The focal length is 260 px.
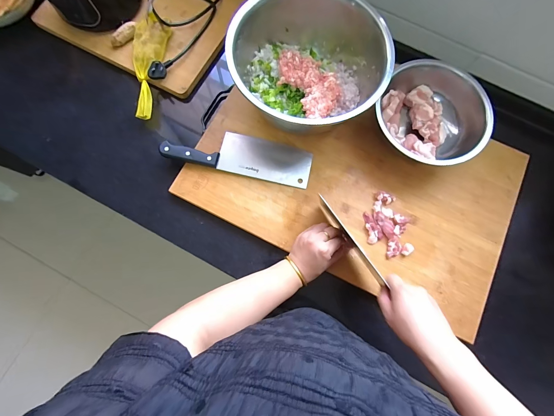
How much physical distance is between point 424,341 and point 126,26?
2.475 ft

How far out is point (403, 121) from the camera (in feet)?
1.738

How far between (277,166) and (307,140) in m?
0.082

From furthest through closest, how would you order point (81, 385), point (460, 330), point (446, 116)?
1. point (446, 116)
2. point (460, 330)
3. point (81, 385)

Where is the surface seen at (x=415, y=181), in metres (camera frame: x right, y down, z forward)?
(0.262, -0.049, 0.483)

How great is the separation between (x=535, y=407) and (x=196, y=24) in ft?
4.594

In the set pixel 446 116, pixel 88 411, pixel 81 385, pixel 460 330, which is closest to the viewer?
pixel 88 411

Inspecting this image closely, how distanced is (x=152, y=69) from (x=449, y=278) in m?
0.679

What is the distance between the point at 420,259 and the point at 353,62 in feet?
1.315

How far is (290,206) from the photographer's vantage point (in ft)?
1.563

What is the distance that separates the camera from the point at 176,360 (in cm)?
21.5

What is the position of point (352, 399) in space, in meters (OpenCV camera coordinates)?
(0.049, 0.124, 0.165)

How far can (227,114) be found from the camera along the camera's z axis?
0.513 meters

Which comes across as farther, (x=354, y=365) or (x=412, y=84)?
(x=412, y=84)

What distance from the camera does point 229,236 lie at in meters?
0.470

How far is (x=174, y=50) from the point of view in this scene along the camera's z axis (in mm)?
550

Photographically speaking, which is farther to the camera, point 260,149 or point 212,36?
point 212,36

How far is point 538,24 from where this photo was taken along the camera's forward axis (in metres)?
0.490

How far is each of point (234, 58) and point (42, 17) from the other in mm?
486

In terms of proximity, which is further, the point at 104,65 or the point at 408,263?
the point at 104,65

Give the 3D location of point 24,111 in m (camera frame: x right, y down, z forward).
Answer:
(-0.497, -0.190, 0.502)

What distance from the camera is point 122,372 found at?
184mm

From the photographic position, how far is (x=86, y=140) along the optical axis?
49.9 cm
